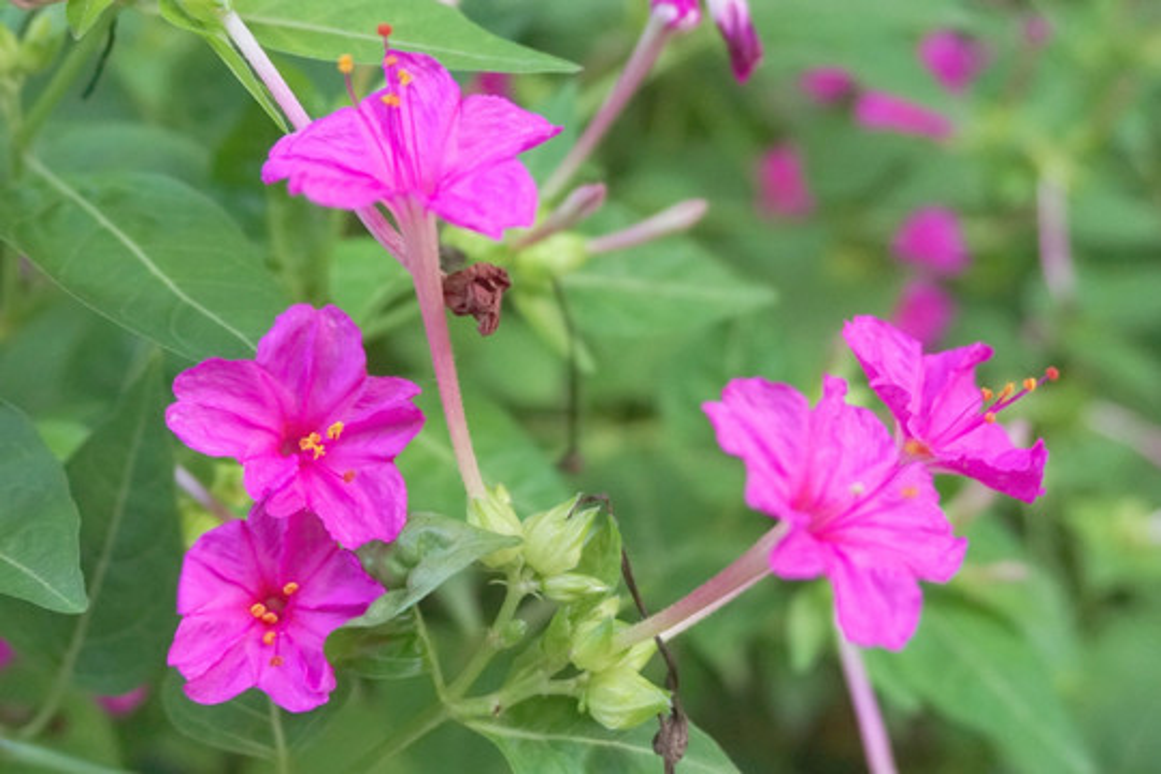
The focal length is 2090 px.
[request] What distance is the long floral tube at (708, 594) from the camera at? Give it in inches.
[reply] 8.5 inches
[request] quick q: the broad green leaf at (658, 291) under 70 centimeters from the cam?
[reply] Yep
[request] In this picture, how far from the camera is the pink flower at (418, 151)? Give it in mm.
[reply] 216 millimeters
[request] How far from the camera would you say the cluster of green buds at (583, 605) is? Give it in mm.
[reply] 219 millimeters
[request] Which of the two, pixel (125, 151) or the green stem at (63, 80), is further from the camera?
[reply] Pixel (125, 151)
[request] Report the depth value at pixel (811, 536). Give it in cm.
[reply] 21.0 centimeters
